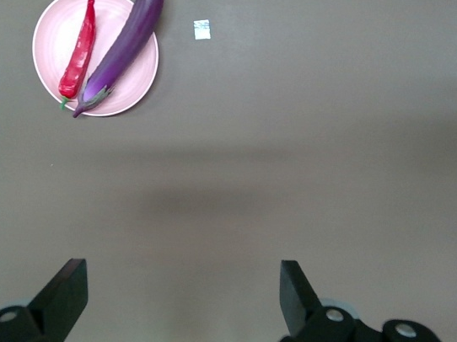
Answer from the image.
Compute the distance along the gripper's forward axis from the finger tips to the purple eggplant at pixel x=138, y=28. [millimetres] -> 332
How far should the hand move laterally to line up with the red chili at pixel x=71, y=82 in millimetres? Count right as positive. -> -203
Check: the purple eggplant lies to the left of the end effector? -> yep
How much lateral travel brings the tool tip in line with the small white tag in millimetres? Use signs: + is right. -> 3
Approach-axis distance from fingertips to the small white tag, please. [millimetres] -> 391
